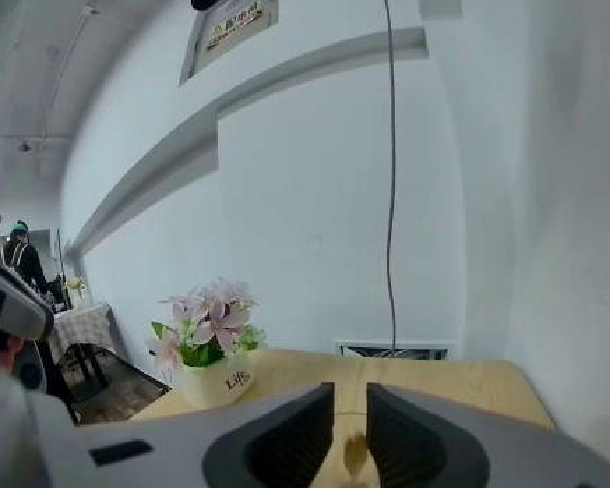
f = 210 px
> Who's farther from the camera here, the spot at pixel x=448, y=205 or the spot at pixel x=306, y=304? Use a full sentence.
Ranking the spot at pixel x=448, y=205 and the spot at pixel x=306, y=304 by depth, the farther comes out as the spot at pixel x=306, y=304.
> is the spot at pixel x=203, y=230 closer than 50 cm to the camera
No
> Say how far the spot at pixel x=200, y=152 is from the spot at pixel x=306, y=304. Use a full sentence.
In the real scene, the spot at pixel x=200, y=152 and the spot at pixel x=306, y=304 are separated by 82.7 cm, point to point.
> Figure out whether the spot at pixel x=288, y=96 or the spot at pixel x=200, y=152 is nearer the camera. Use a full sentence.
Depth-wise, of the spot at pixel x=200, y=152 and the spot at pixel x=288, y=96, the nearer is the spot at pixel x=288, y=96.
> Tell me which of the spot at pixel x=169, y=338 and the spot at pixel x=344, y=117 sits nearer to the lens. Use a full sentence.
Of the spot at pixel x=344, y=117 and the spot at pixel x=169, y=338, the one nearer the lens is the spot at pixel x=169, y=338.
